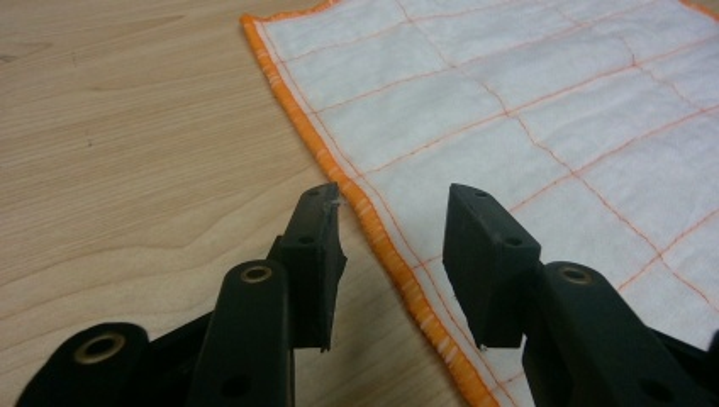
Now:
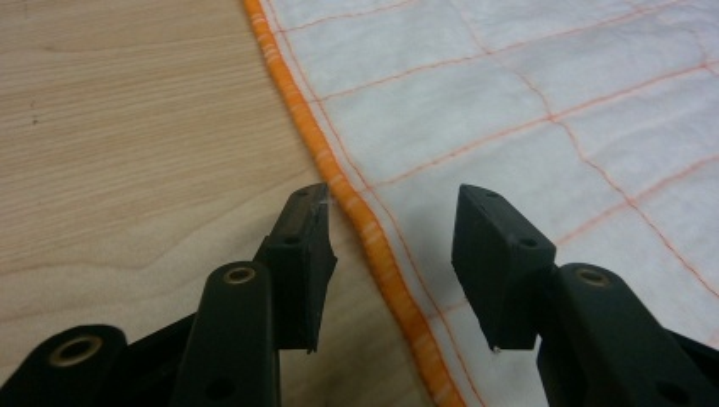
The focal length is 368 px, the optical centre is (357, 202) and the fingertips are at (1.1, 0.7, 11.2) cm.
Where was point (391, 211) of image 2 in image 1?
[378, 190]
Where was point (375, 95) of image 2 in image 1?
[361, 106]
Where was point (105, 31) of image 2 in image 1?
[139, 72]
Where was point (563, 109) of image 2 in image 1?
[516, 106]
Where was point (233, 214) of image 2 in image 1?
[252, 203]
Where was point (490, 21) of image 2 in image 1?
[453, 41]
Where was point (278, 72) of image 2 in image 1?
[282, 93]
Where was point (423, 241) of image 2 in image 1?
[406, 212]
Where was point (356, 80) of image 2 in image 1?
[346, 95]
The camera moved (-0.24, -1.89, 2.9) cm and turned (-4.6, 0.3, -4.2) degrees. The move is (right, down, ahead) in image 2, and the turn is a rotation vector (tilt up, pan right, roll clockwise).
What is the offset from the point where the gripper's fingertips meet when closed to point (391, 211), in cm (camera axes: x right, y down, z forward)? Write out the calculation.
In image 1: (378, 190)
Lens distortion: small
With the camera's turn undone = (378, 190) rotated by (4.6, -0.3, 4.2) degrees = (378, 162)
Shift in y = 162 - 211 = -49 px
Pixels from centre = 162 - 202 = -40 px
Depth = (focal length * move down - pixels from centre * move ahead) / shift = (368 * (-1.89) - (-40) * 2.9) / (-49) = (-695.52 - (-116)) / (-49) = -579.52 / (-49) = 11.8 cm
Right of the camera = (x - centre x) * depth / focal length = (391 - 357) * 11.8 / 368 = 1.1 cm
Down from the camera = (y - centre y) * depth / focal length = (211 - 202) * 11.8 / 368 = 0.3 cm
From the fingertips = (right, down, depth) - fingertips = (1.1, 0.3, 11.8) - (1.1, 0.7, 11.2) = (0.0, -0.4, 0.6) cm
If I closed now, would that point be between the fingertips? maybe
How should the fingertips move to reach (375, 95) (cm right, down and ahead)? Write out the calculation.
In image 1: (361, 106)
Lens distortion: small
With the camera's turn undone = (361, 106) rotated by (4.6, -0.3, 4.2) degrees = (367, 74)
Shift in y = 74 - 95 = -21 px
Pixels from centre = 74 - 202 = -128 px
Depth = (focal length * move down - pixels from centre * move ahead) / shift = (368 * (-1.89) - (-128) * 2.9) / (-21) = (-695.52 - (-371.2)) / (-21) = -324.32 / (-21) = 15.4 cm
Right of the camera = (x - centre x) * depth / focal length = (375 - 357) * 15.4 / 368 = 0.8 cm
Down from the camera = (y - centre y) * depth / focal length = (95 - 202) * 15.4 / 368 = -4.5 cm
From the fingertips = (right, down, depth) - fingertips = (0.8, -4.5, 15.4) - (1.1, 0.7, 11.2) = (-0.3, -5.2, 4.2) cm
If I closed now, would that point be between the fingertips? no
